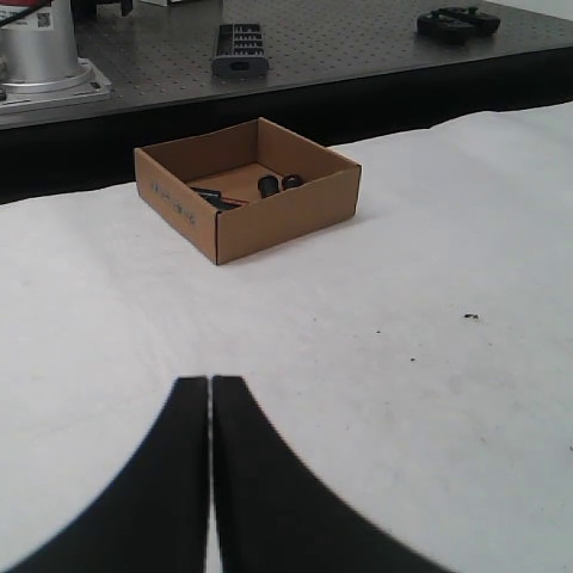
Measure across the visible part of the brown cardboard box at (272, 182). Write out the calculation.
Real span ≈ 17.9 cm
Edge pixels: (158, 211), (354, 163)
Apparent span = √((354 - 158)² + (211 - 163)²) = 202 px
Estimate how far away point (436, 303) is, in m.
0.43
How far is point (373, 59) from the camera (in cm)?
76.2
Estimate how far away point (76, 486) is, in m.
0.31
